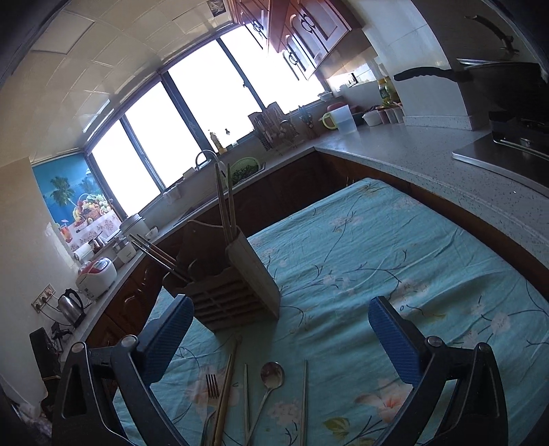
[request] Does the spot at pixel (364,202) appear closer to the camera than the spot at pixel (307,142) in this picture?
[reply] Yes
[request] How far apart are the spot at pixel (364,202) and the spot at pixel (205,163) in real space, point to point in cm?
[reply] 155.9 centimeters
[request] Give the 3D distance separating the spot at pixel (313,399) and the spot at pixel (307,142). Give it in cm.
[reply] 147.1 centimeters
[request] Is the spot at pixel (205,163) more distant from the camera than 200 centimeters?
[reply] No
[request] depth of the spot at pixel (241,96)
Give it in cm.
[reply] 153.0 centimeters
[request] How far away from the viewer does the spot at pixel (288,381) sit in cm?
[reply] 19.8 centimeters
